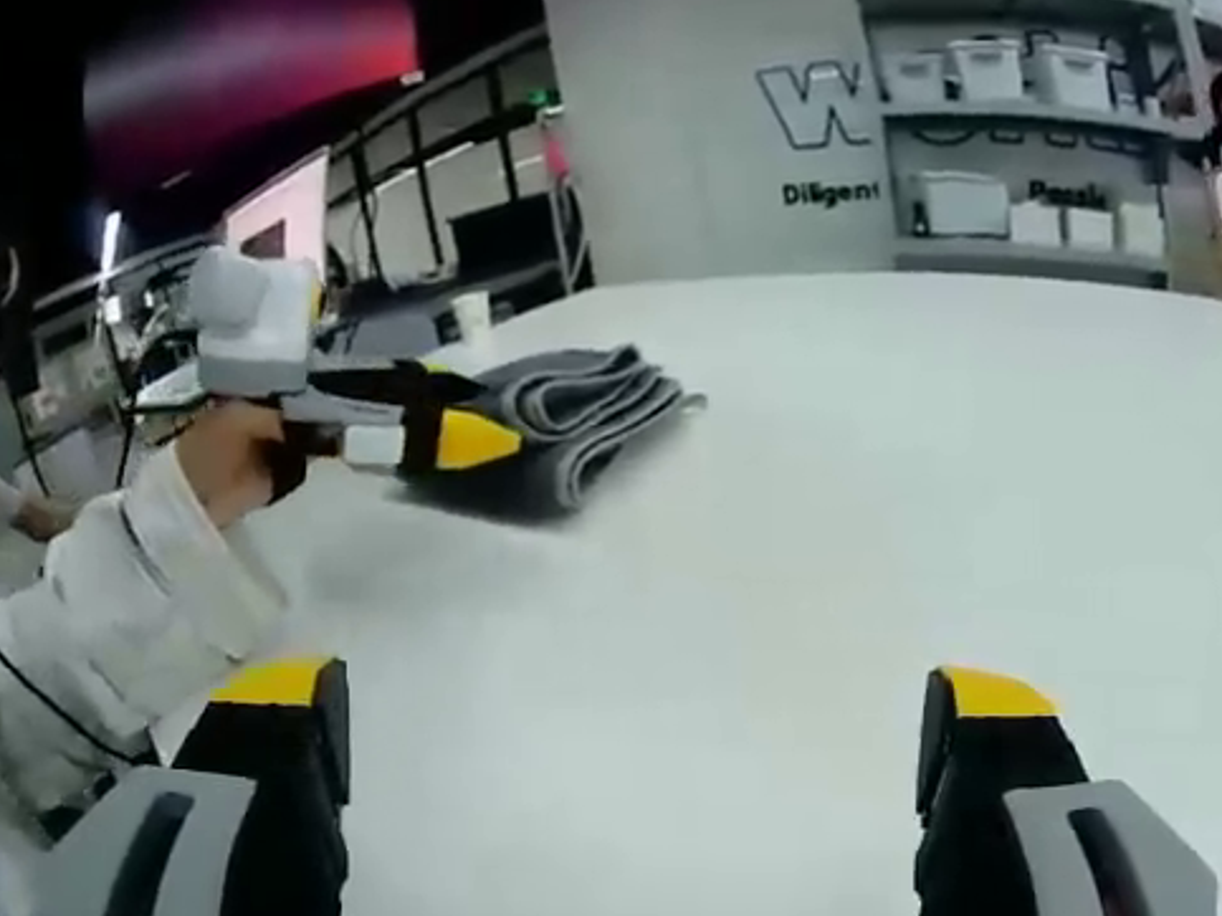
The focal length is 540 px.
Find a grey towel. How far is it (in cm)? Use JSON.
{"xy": [575, 403], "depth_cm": 36.6}
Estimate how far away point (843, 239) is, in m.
2.429
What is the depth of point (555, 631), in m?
0.238
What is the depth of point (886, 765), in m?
0.139
